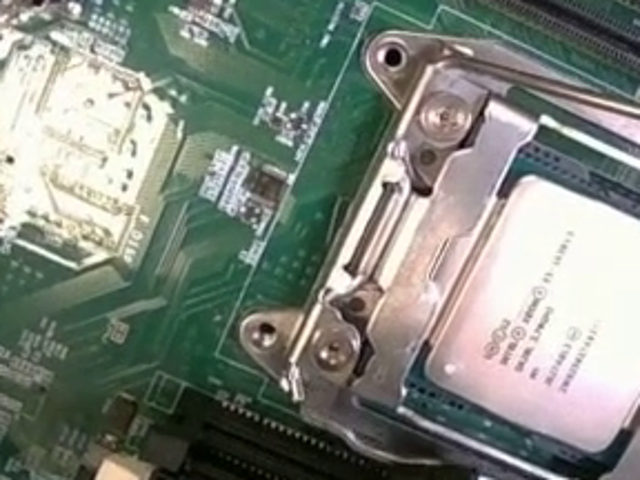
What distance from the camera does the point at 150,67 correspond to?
15.5 cm

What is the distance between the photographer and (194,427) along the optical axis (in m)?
0.154

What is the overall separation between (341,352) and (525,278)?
3.6cm

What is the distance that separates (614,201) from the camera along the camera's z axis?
0.151 meters

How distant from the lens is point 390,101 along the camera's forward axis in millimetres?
153

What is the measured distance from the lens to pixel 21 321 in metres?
0.167

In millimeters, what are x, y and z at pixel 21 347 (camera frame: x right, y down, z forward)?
(-56, 20, 169)

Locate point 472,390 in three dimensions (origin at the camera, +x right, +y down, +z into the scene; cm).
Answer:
(2.7, 2.7, 15.6)

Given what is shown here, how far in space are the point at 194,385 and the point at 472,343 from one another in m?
0.053

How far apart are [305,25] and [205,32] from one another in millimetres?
18

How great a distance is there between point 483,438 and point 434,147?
0.188 ft

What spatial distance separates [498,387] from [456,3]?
6.8cm

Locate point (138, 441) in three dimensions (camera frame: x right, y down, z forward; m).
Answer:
(-0.035, 0.039, 0.171)

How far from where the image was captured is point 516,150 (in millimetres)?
146

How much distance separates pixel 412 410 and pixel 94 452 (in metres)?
0.062

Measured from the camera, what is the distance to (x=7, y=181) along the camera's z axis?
16.2cm

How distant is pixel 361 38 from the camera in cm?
15.2

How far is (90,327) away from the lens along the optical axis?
16.7 cm
